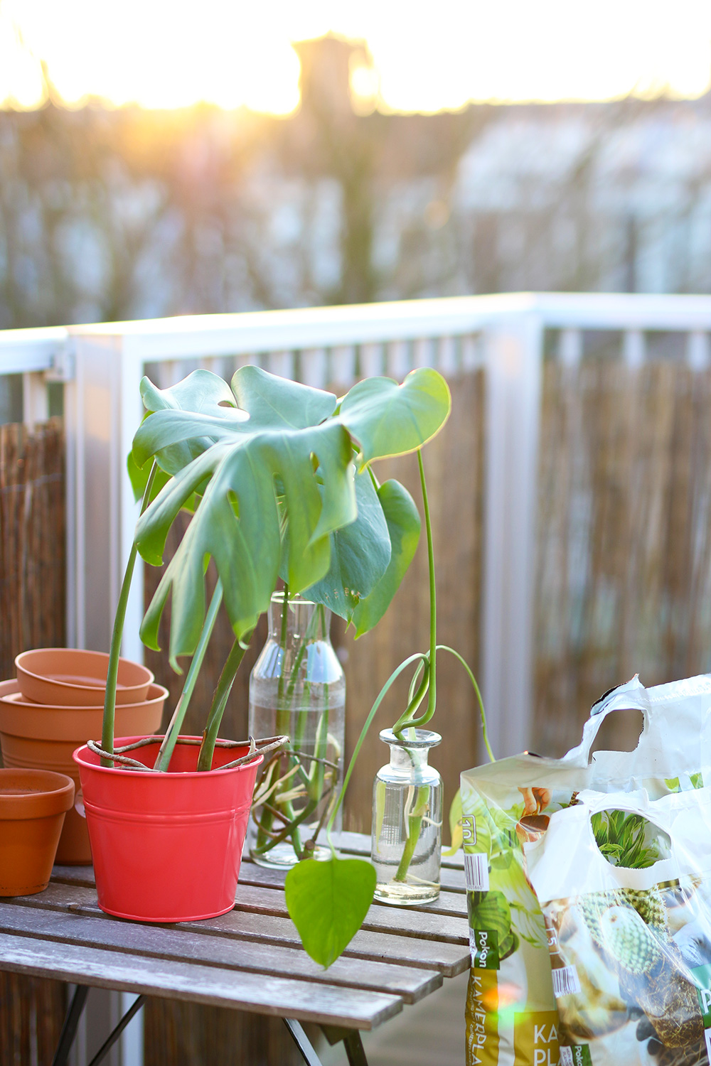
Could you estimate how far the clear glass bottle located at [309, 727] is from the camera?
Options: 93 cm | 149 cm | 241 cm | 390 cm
149 cm

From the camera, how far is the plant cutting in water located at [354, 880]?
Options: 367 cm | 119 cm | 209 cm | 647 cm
119 cm

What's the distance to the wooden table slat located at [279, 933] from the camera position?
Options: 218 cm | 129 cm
129 cm

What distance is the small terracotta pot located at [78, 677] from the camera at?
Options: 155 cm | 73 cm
155 cm

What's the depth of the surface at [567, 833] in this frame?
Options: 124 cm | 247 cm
124 cm

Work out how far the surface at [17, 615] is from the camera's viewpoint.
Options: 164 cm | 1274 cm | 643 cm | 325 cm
164 cm

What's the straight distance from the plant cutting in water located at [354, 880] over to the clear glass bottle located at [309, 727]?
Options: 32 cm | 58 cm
32 cm

